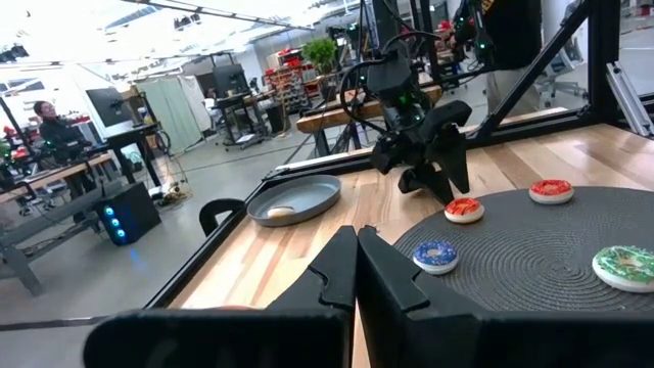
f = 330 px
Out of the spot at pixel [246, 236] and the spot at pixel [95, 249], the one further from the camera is the spot at pixel [95, 249].
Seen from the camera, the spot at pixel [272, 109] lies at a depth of 4.93 m.
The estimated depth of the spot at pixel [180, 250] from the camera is 2.75 m.
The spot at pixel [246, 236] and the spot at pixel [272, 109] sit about 4.54 m from each other.
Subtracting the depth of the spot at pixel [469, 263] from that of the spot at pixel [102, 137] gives 3.02 m.
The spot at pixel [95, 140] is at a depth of 3.46 m.
